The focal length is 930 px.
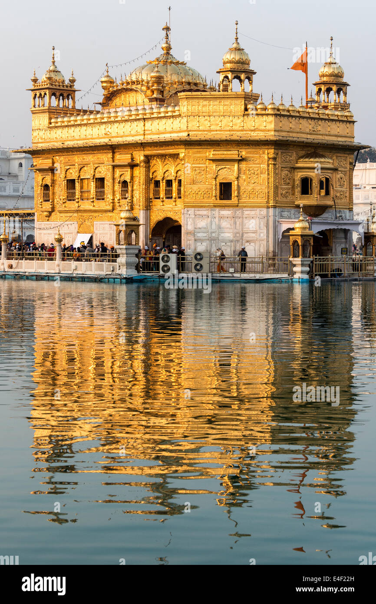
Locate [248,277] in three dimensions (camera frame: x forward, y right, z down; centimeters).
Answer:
(3828, 248, -103)

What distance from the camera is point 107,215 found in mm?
47531

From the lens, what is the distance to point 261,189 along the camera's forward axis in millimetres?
42344

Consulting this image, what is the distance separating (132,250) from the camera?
3925cm

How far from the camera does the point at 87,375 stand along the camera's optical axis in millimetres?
12305

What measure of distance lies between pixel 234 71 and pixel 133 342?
31153mm

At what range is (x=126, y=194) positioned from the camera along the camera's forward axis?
4662 cm

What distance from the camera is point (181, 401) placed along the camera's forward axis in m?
10.4

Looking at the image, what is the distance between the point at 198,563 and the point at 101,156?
4316 centimetres

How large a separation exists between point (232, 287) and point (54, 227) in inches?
728

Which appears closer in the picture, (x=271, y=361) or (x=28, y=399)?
(x=28, y=399)

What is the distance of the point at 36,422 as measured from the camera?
9.33 meters

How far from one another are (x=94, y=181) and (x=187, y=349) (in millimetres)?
34057

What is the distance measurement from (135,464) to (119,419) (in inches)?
68.4

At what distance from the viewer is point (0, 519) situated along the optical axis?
6.39 m

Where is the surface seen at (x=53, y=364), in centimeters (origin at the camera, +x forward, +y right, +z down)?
(1335, -193, 90)

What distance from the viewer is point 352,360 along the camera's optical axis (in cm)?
1387

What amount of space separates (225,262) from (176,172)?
669 centimetres

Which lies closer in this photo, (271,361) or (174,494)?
(174,494)

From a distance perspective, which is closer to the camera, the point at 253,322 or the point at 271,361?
the point at 271,361

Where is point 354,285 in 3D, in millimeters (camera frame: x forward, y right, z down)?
(36125, 6472, -633)
